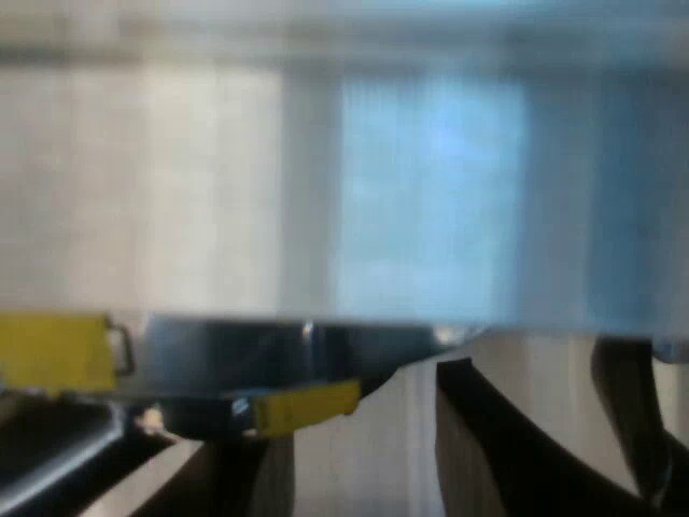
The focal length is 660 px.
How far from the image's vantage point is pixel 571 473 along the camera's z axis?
7.3 centimetres

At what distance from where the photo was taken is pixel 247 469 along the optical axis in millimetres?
84

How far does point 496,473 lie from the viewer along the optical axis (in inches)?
3.04

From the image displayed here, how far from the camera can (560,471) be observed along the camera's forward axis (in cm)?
7.3

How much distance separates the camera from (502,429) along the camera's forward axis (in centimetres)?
8.3

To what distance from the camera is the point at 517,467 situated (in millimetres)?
76

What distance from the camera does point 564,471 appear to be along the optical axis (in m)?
0.073
